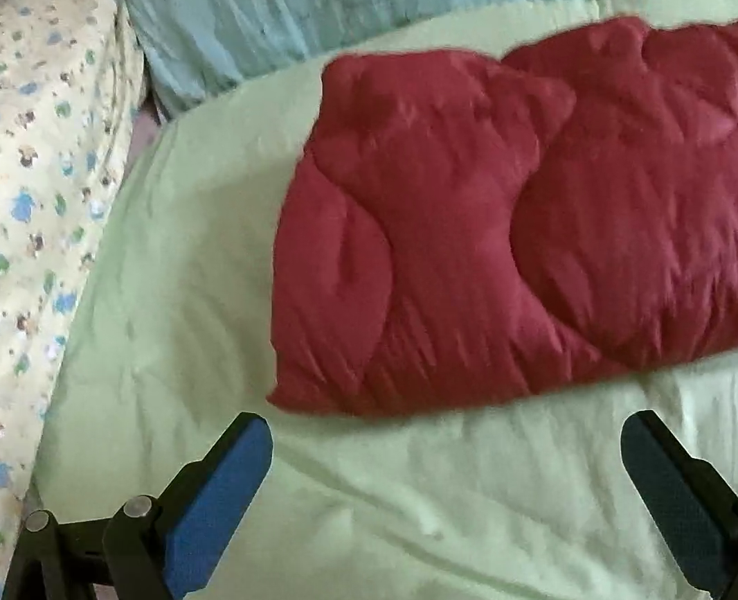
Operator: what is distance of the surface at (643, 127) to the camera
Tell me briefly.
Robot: Depth: 0.235 m.
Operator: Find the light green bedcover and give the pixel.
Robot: (454, 519)
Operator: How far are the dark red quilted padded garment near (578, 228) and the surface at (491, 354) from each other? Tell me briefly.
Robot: Around 0.086 m.
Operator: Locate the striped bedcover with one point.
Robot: I don't see the striped bedcover anywhere in the frame.
